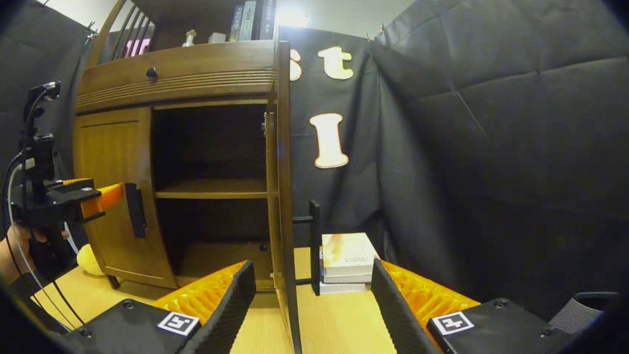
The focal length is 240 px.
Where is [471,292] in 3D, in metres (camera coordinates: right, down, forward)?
(0.553, 0.474, 0.599)

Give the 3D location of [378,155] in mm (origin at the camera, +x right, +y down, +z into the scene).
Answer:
(349, -128, 1231)

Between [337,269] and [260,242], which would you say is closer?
[337,269]

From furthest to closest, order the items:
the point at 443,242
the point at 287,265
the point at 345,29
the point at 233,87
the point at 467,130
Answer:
the point at 345,29 → the point at 443,242 → the point at 467,130 → the point at 233,87 → the point at 287,265

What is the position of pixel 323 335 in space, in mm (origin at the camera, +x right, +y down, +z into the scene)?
(21, 438, 452)

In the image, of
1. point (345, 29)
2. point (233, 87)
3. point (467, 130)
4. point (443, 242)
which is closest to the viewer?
point (233, 87)

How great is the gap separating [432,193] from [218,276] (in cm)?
90.8

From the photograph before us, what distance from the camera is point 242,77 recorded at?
1.451ft

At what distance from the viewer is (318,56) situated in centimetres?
127.2

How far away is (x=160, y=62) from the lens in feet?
1.326

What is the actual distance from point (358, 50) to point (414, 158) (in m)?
0.934

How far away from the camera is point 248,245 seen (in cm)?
84.5

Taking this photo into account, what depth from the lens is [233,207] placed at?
2.952 ft

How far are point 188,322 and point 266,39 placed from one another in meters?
0.729

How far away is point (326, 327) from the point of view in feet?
1.585

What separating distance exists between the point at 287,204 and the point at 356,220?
3.650 feet

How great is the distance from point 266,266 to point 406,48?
119.9 centimetres

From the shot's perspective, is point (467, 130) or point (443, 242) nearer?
point (467, 130)

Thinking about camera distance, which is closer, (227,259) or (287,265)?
(287,265)

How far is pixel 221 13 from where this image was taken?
27.31 inches

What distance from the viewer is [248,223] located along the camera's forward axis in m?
0.923

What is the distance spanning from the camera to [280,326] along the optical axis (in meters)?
0.487

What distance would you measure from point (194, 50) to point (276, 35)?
19.9 cm
